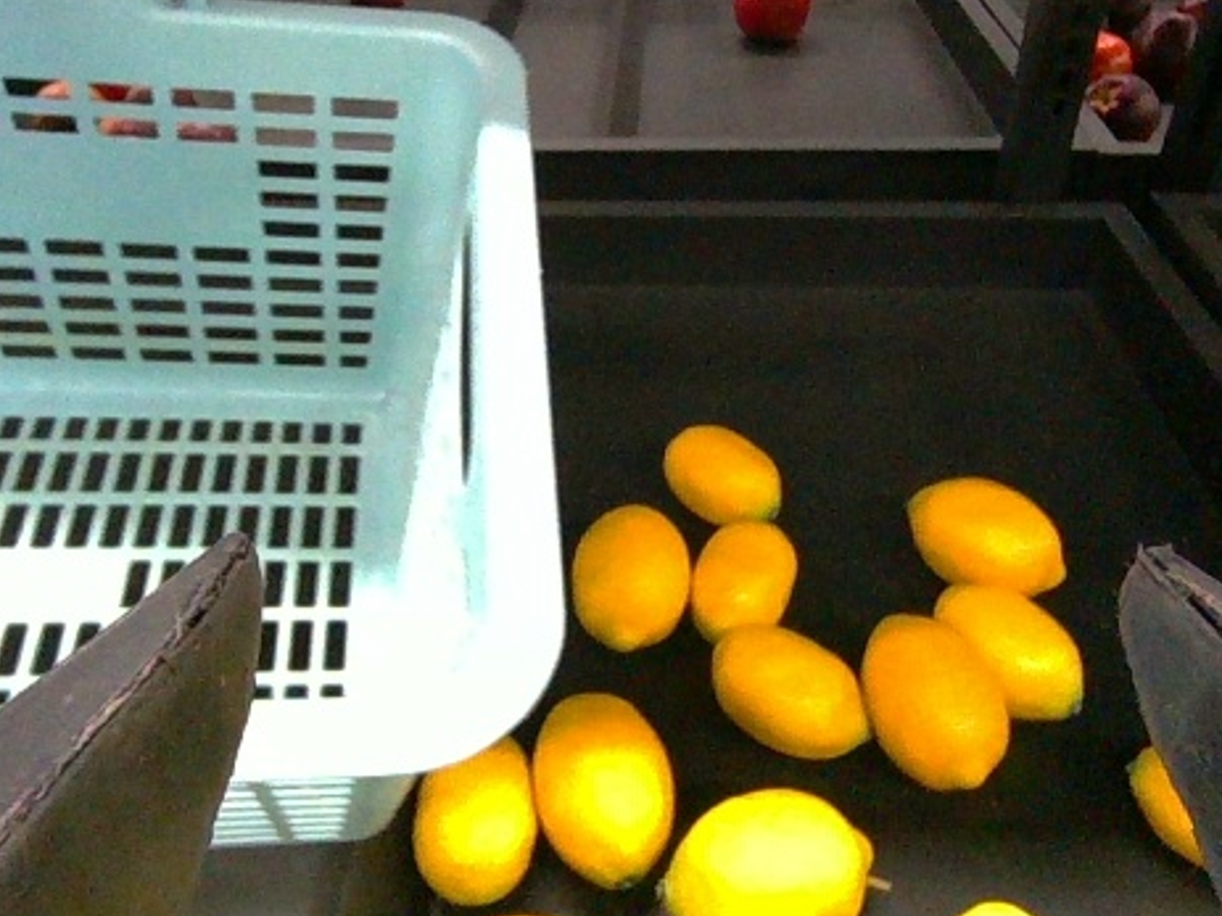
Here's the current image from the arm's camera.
1. If the camera turned toward the lemon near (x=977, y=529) and badly overshot, from which edge of the view would the lemon leave, left or right? Format: JSON
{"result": "left"}
2. Scanning this photo from top to bottom, which of the lemon or the small yellow fruit near (x=790, y=690) do you reach last? Format: JSON
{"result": "the small yellow fruit"}
3. After turning the image a quarter turn clockwise, would the small yellow fruit near (x=790, y=690) sit above or below the lemon? Format: JSON
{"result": "above"}
